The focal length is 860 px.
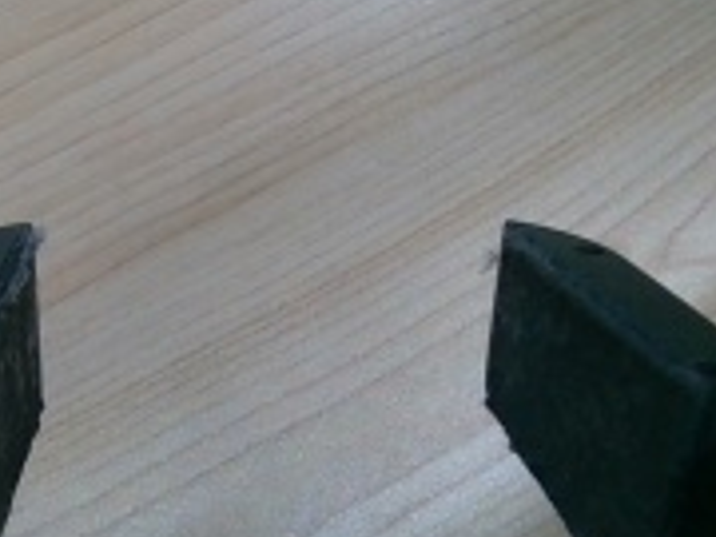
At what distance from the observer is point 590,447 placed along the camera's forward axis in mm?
90

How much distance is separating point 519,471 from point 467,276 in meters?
0.038

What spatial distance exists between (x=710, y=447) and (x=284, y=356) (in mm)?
95

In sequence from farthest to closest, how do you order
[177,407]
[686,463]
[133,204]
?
[133,204] → [177,407] → [686,463]

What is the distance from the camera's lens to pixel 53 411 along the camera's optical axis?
0.510 feet

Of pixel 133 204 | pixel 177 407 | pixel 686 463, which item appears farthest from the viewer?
pixel 133 204

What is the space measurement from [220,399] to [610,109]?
101mm

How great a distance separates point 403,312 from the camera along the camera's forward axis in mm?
167

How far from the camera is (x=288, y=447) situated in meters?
0.153

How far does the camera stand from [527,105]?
0.631 feet

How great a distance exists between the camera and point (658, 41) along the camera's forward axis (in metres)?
0.201

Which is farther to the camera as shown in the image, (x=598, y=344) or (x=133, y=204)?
(x=133, y=204)

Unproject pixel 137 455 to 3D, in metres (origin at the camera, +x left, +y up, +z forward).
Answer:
(0.040, -0.034, 0.151)

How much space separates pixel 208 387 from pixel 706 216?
0.323 feet

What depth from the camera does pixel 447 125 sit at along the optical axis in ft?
0.624

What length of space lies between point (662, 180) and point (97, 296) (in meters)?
0.113

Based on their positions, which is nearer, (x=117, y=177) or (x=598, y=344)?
(x=598, y=344)

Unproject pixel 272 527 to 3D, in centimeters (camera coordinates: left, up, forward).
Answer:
(1.5, -4.3, 14.6)

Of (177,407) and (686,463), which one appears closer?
(686,463)

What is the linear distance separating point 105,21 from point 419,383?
0.402 ft

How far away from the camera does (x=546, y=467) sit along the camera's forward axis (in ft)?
0.324

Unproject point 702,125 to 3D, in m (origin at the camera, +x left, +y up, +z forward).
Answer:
(-0.067, 0.029, 0.189)

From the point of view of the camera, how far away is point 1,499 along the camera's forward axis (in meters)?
0.083
